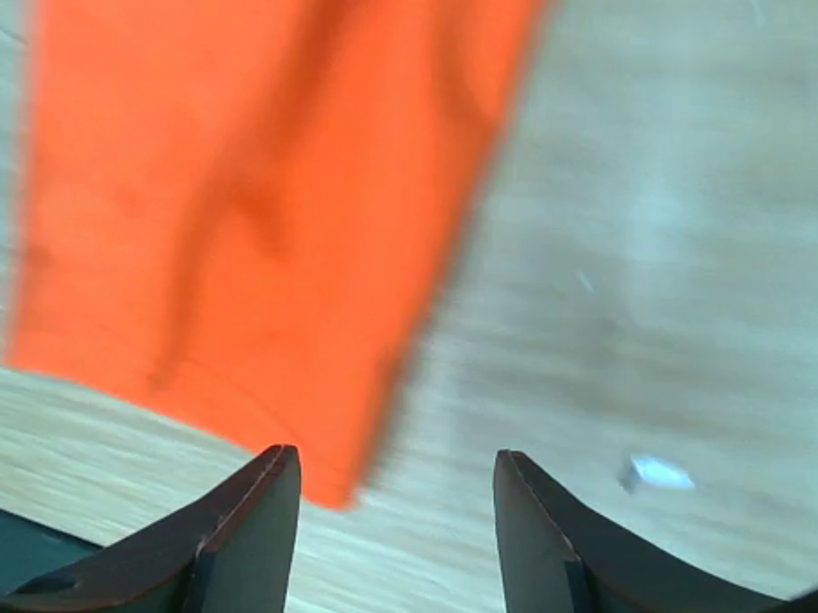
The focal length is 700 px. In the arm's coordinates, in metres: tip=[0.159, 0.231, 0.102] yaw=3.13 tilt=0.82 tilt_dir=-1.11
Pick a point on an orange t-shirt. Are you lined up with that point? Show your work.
Orange t-shirt: at (262, 136)
Where the gripper would land if lowered vertically: (511, 403)
Error right in the image ≈ -0.082 m
Error up in the image ≈ 0.085 m
Image right, in the arm's axes = (cos(yaw), sin(yaw)) = (cos(3.13), sin(3.13)) = (-1.000, 0.012)
Image up, in the arm's axes = (-sin(yaw), cos(yaw)) = (-0.012, -1.000)
Move = error right · image right + error up · image up = -0.082 · (-1.000, 0.012) + 0.085 · (-0.012, -1.000) = (0.081, -0.086) m
New position = tip + move = (0.159, 0.231) + (0.081, -0.086) = (0.240, 0.145) m
Distance to move = √(0.081² + (-0.086)²) = 0.118 m
Lined up (within 0.02 m)? 0.118 ≥ 0.02, so no
